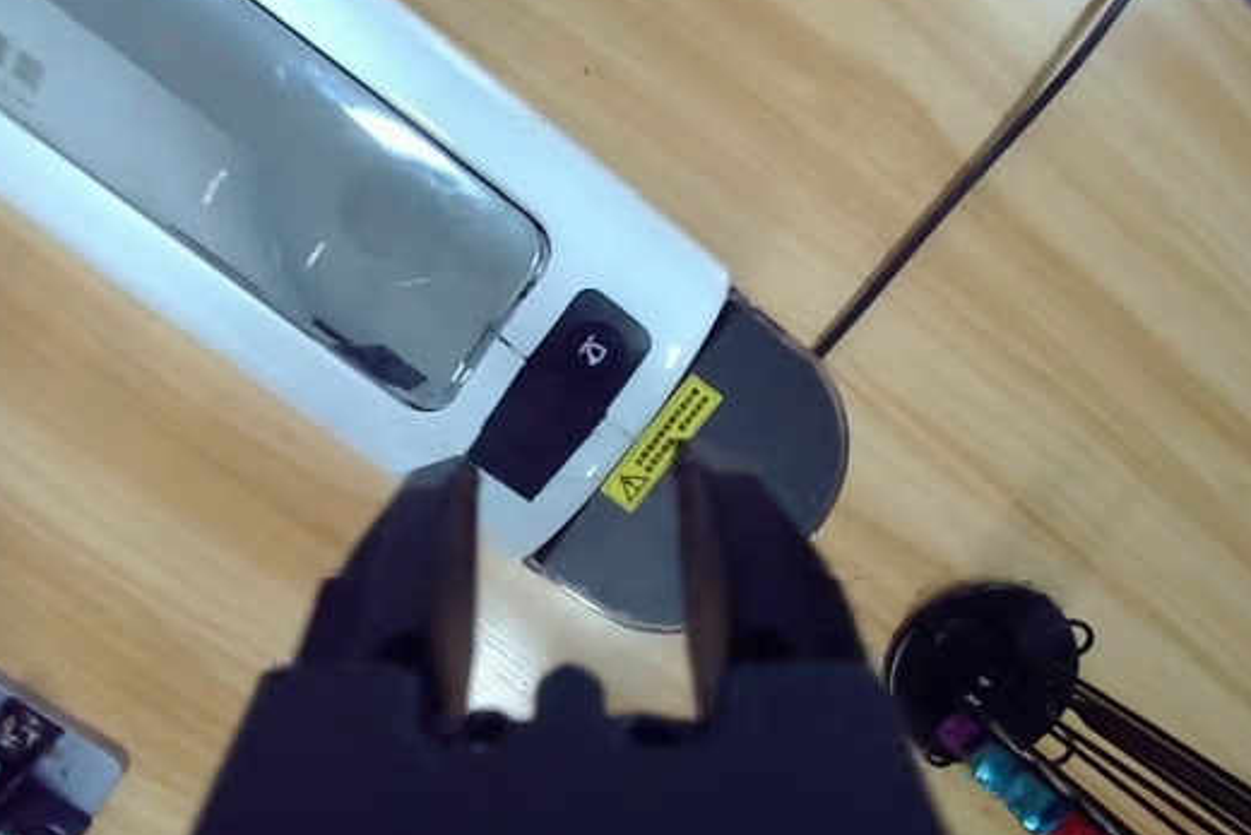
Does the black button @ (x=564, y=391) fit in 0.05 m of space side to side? yes
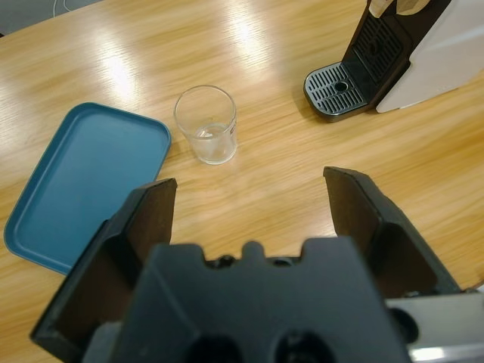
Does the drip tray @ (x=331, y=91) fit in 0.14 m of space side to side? yes
